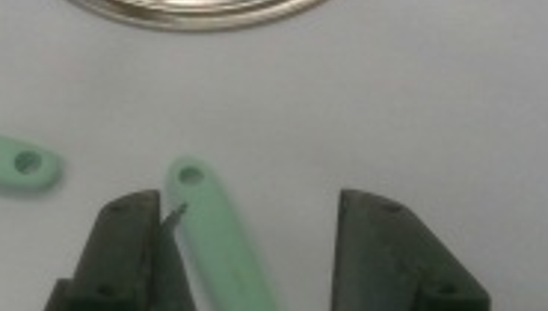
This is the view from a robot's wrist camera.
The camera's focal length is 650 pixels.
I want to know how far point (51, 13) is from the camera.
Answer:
I'd estimate 233 mm.
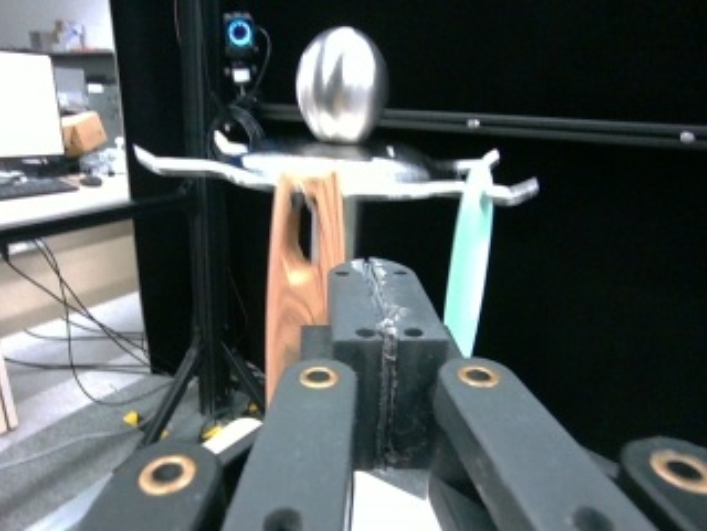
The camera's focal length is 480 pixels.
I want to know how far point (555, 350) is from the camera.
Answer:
I'd estimate 1069 mm.
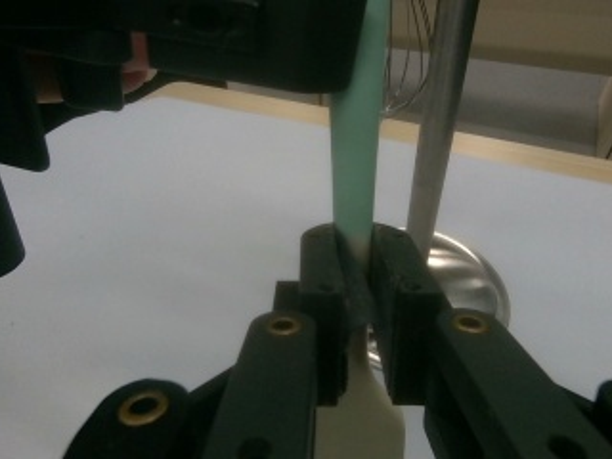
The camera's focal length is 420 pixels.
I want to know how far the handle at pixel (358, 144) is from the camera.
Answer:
I'd estimate 79 mm.
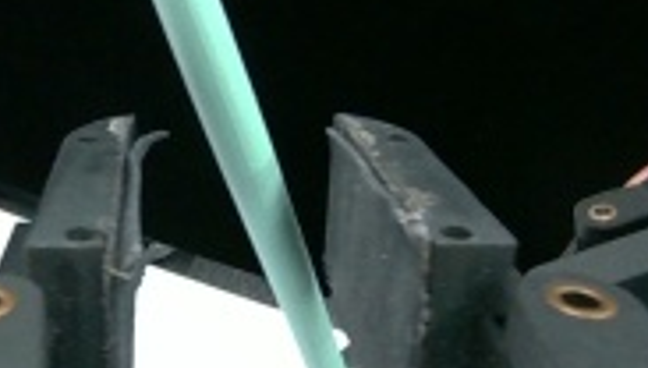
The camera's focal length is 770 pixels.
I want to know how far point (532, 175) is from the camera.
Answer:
I'd estimate 1095 mm.
